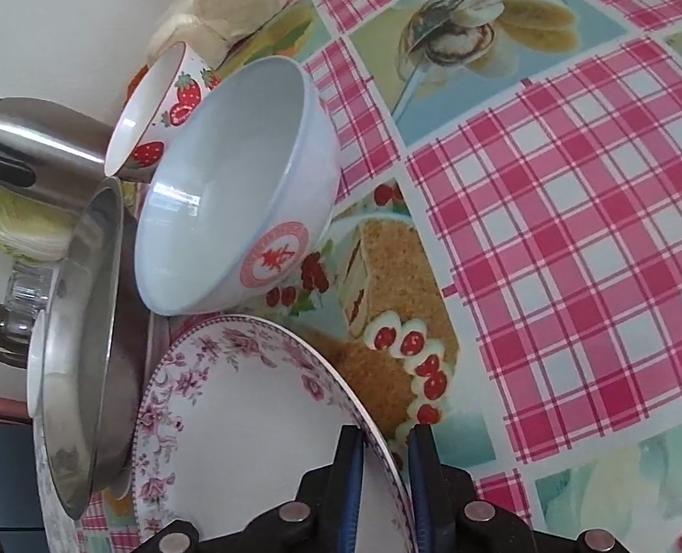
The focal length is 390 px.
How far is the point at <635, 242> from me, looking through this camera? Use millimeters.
94mm
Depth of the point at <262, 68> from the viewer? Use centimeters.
15.3cm
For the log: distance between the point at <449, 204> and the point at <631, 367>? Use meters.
0.084m
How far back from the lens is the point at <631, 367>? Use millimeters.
86mm
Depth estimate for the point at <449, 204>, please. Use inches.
5.5in
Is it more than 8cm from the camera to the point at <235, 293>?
yes
